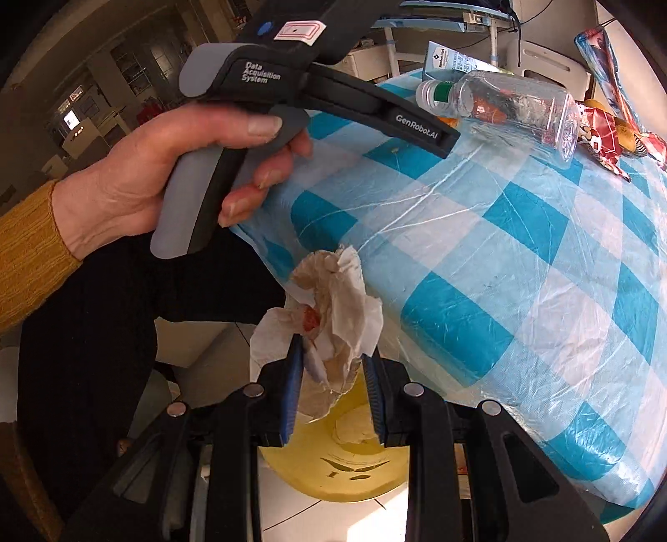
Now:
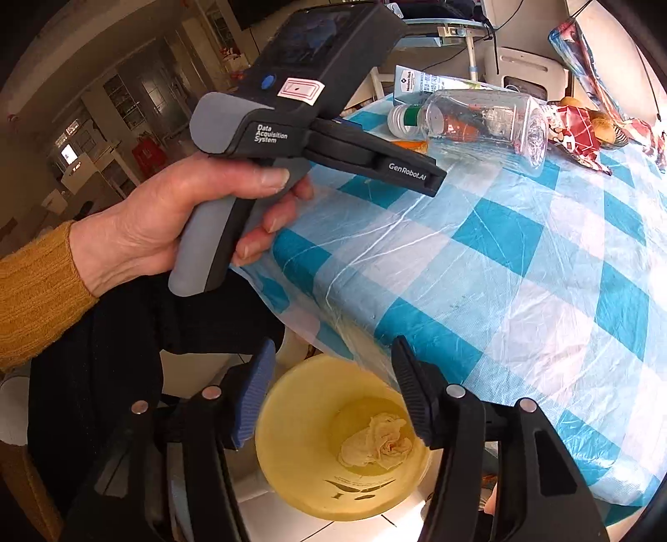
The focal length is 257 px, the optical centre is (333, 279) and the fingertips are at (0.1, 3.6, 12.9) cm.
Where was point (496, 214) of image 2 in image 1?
[524, 200]
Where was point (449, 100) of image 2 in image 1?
[482, 81]
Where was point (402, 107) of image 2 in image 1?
[432, 82]
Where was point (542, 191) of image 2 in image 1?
[566, 184]
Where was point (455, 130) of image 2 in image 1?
[484, 111]
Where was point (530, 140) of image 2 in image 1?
[563, 133]
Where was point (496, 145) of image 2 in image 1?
[525, 132]
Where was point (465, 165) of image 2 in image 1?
[492, 147]
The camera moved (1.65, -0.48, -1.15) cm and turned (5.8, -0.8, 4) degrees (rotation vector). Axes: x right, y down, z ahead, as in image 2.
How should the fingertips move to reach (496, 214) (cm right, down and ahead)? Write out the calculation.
Match in image 1: (524, 200)
Lens distortion: too large to triangulate
Estimated depth: about 15.1 cm
Right of the camera: about 11.6 cm
Down from the camera: about -4.6 cm
Offset = (right, down, depth) - fingertips = (11.6, -4.6, 15.1) - (0.1, 3.6, 12.9) = (11.5, -8.2, 2.2) cm
Would closing now pinch that exact spot? no
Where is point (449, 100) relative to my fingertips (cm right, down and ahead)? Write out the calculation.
Match in image 1: (482, 81)
Lens distortion: too large to triangulate
Estimated depth: about 15.0 cm
Right of the camera: about 9.2 cm
Down from the camera: about -14.2 cm
Offset = (right, down, depth) - fingertips = (9.2, -14.2, 15.0) - (0.1, 3.6, 12.9) = (9.1, -17.8, 2.1) cm
Would closing now pinch that exact spot? no
